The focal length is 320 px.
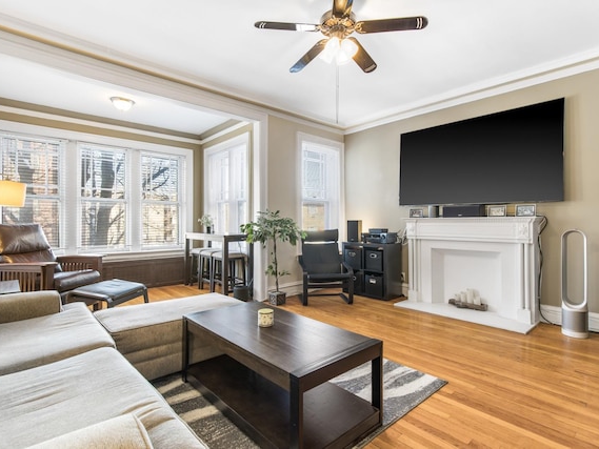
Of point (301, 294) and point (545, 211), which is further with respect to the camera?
point (301, 294)

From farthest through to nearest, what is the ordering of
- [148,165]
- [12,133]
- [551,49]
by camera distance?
[148,165]
[12,133]
[551,49]

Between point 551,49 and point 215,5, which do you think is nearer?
point 215,5

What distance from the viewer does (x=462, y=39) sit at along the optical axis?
2835 mm

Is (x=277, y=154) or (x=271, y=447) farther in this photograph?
(x=277, y=154)

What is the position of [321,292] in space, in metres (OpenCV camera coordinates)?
(0.34, 1.03, 4.84)

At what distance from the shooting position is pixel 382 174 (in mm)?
4868

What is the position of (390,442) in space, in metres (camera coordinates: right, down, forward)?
(0.45, 1.09, 1.60)

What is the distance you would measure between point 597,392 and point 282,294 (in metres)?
3.06

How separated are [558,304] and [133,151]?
6.12 metres

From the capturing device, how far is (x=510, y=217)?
11.4 ft

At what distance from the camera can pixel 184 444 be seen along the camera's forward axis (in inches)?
36.5

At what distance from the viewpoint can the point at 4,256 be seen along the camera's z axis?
11.1ft

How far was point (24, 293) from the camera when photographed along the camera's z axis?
85.9 inches

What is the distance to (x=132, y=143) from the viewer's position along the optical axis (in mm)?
5274

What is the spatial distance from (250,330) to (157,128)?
4.77 meters

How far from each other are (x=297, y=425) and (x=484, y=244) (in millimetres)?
3194

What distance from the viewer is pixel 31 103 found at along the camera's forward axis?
4.44 meters

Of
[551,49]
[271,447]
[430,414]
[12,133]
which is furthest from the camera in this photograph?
[12,133]

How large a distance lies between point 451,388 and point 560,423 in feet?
1.83

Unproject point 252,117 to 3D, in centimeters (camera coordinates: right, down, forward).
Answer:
(-62, -141, 423)

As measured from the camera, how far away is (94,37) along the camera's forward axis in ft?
9.27

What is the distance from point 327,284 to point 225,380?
2432 millimetres
